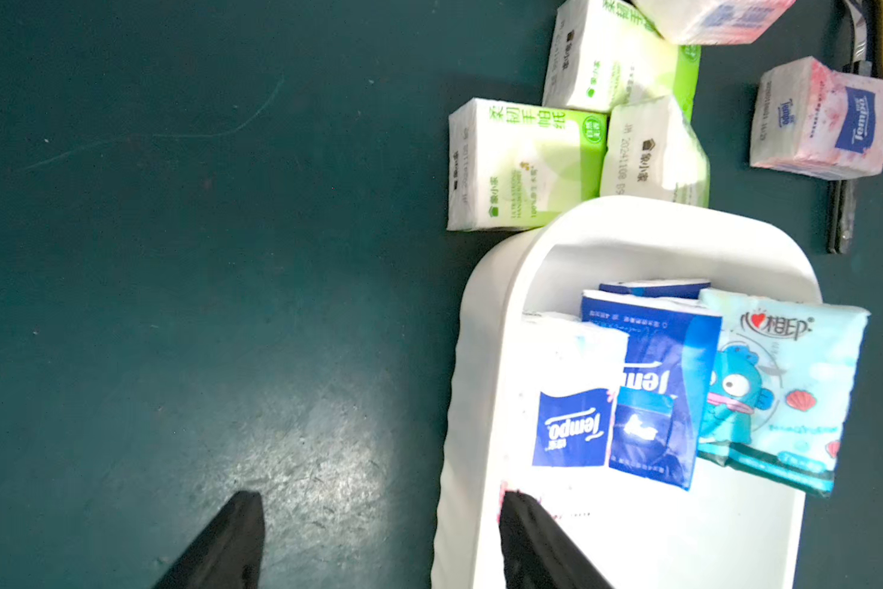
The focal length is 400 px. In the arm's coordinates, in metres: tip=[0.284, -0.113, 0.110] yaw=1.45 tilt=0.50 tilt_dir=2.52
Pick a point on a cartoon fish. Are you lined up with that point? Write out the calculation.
Cartoon fish: pixel (783, 390)
Spot straight below the gripper: (332, 398)
Offset right in the picture ≈ 0.173 m
Offset up in the picture ≈ 0.011 m
Picture right, in the arm's axes = (cos(yaw), sin(yaw)) = (cos(1.45), sin(1.45)) = (0.121, 0.993)
Picture up, in the arm's axes = (-sin(yaw), cos(yaw)) = (-0.993, 0.121)
Move = offset right × picture right + offset up × picture up = 0.173 × (0.121, 0.993) + 0.011 × (-0.993, 0.121) = (0.010, 0.173) m
New position = tip + move = (0.284, -0.113) + (0.010, 0.173) = (0.294, 0.060) m
Distance to move = √(0.010² + 0.173²) = 0.173 m
Lined up (within 0.02 m)? 0.173 ≥ 0.02, so no
